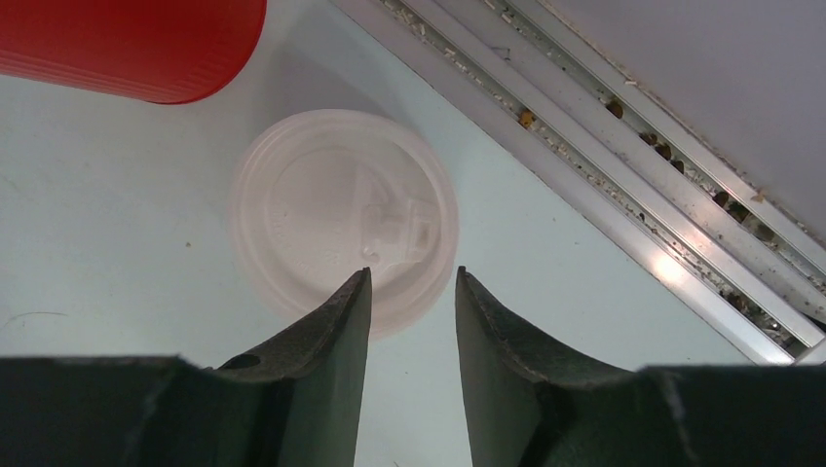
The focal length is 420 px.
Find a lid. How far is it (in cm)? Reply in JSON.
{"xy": [345, 206], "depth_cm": 17.6}
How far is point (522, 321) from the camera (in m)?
0.101
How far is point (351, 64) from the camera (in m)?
0.198
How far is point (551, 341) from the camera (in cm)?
8.8
